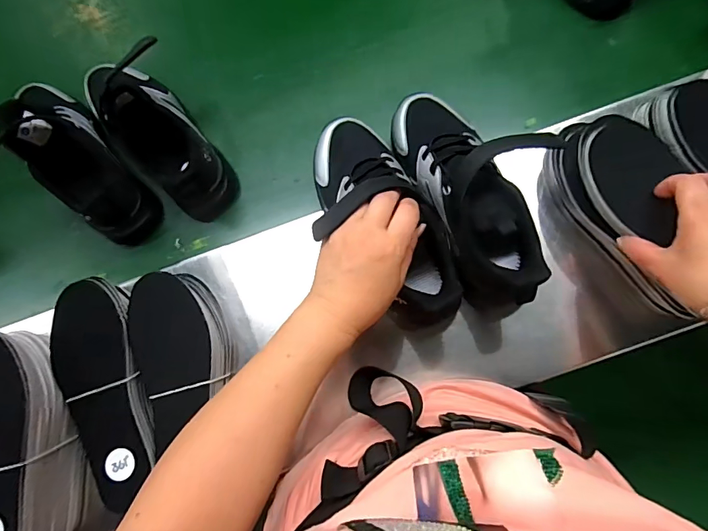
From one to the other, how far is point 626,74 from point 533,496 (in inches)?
18.84

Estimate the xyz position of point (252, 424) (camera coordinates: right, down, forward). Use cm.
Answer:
(-6.6, 10.2, 27.5)

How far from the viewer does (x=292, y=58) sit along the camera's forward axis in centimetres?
53.3

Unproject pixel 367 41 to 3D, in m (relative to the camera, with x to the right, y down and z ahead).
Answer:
(0.015, -0.272, 0.529)

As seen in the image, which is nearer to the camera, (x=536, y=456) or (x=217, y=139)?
(x=536, y=456)

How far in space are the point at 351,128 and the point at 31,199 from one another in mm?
388

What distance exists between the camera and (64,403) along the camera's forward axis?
15.58 inches

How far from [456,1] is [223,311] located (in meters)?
0.449

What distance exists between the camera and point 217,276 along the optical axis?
17.67 inches

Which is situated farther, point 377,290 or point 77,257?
point 77,257

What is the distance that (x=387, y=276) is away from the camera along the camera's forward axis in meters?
0.319

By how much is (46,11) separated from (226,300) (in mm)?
501

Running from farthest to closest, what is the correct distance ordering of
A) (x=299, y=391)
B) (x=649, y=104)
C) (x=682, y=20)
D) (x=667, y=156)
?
(x=682, y=20), (x=649, y=104), (x=667, y=156), (x=299, y=391)

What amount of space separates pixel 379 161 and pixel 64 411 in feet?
1.238

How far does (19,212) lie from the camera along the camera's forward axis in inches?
19.57

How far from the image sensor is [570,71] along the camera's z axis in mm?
507

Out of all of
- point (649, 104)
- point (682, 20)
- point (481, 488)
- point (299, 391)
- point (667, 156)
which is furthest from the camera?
point (682, 20)

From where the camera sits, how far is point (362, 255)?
31.7cm

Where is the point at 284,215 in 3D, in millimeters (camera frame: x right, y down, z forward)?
(-81, -57, 500)

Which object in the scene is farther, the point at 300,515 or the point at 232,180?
the point at 232,180

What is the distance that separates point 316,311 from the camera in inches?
12.69

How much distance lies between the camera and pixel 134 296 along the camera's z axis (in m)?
0.396

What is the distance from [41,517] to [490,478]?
0.382 m
